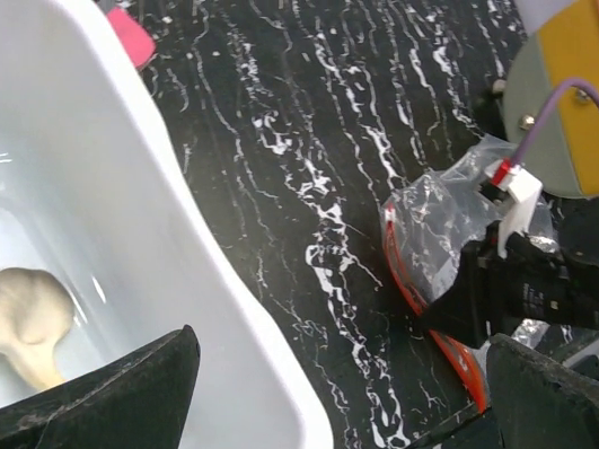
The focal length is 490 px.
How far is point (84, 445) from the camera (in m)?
0.08
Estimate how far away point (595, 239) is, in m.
0.32
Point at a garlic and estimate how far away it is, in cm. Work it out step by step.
Position in the image: (20, 307)
Edge pixels: (3, 353), (60, 282)
Span in pixels = √((60 − 3)² + (353 − 282)²) = 91 px
Physical span ≈ 5.5 cm
Distance = focal length × physical span / span in pixels = 490 × 5.5 / 91 = 29.6 cm
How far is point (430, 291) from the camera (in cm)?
53.3
